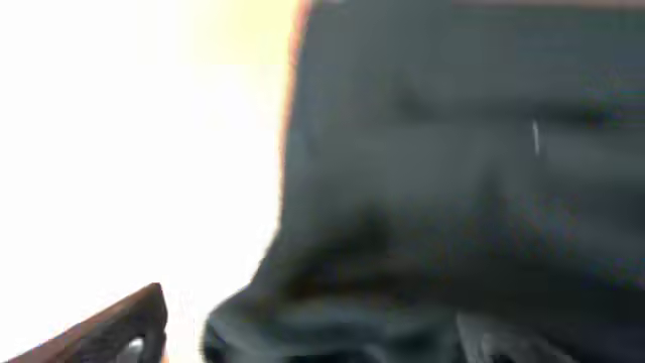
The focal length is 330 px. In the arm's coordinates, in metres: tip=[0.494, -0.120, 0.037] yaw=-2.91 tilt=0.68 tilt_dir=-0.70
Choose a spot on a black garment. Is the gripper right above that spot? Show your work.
Black garment: pixel (455, 151)
Spot straight below the gripper: (374, 270)
Error right in the image ≈ 0.035 m
Error up in the image ≈ 0.052 m
Image right, in the arm's axes = (cos(yaw), sin(yaw)) = (cos(-2.91), sin(-2.91)) = (-0.973, -0.230)
Image up, in the arm's axes = (-sin(yaw), cos(yaw)) = (0.230, -0.973)
Move = error right × image right + error up × image up = 0.035 × (-0.973, -0.230) + 0.052 × (0.230, -0.973) = (-0.022, -0.059) m
New position = tip + move = (0.494, -0.120) + (-0.022, -0.059) = (0.472, -0.179) m
Length of the move = √((-0.022)² + (-0.059)²) = 0.063 m
Lined up (within 0.02 m)? 0.063 ≥ 0.02, so no
